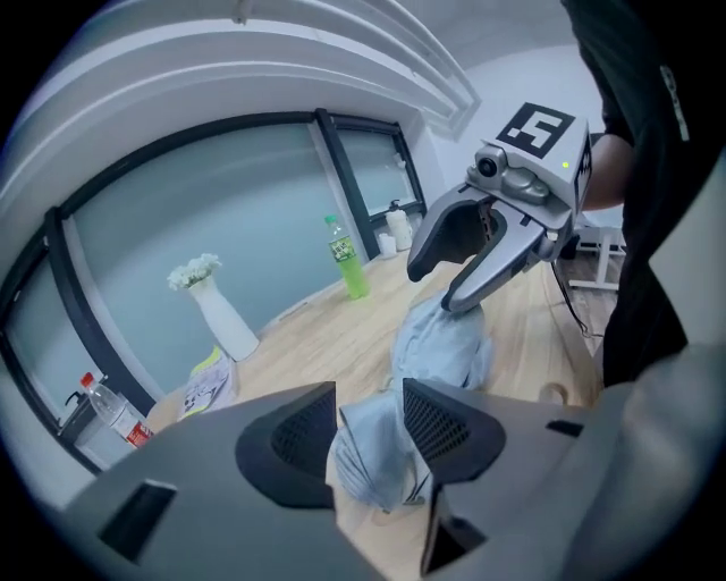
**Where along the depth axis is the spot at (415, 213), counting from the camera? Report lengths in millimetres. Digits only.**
1641

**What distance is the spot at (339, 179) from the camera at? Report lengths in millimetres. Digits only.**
1049

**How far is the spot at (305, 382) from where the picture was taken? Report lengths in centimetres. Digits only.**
26.7

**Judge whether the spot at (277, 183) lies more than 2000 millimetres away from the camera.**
No

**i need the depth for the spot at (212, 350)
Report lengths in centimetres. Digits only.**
69.2

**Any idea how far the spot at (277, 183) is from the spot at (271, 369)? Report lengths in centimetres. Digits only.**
99.9

